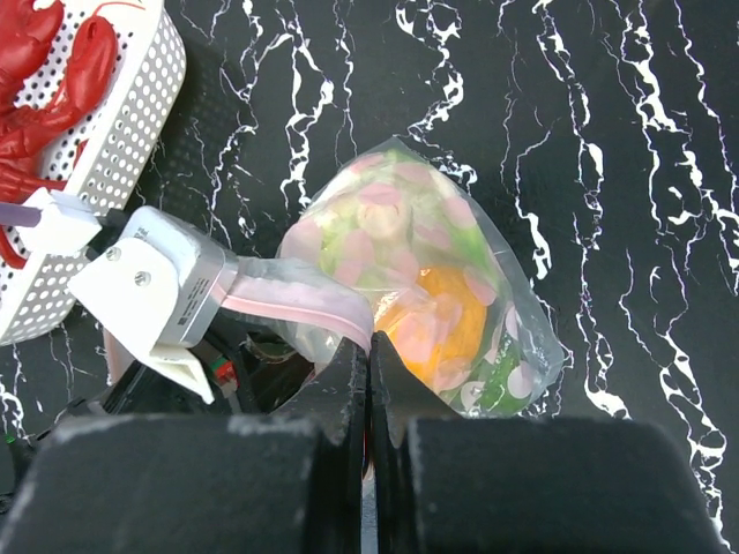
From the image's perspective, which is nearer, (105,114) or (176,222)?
(176,222)

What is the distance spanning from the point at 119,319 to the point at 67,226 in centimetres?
3.7

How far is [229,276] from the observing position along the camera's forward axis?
6.63 inches

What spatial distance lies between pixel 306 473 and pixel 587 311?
13.93 inches

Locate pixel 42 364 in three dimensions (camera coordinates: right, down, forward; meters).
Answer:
(-0.290, 0.072, 0.390)

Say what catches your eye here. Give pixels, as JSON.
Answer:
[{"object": "zip-top bag", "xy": [439, 266]}]

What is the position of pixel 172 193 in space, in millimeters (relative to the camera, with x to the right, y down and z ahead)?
(-175, -77, 390)

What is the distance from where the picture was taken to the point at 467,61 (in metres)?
0.373

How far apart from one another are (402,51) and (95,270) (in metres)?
0.314

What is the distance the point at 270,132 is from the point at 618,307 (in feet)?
1.035

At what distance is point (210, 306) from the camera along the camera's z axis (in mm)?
168

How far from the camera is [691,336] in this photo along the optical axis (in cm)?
33.7

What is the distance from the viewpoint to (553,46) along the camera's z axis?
14.41 inches

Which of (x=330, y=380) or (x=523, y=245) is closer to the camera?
(x=330, y=380)

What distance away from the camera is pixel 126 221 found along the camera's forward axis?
0.574ft

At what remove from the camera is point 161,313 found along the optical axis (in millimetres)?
155

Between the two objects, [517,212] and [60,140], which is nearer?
[517,212]

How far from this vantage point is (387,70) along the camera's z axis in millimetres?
379
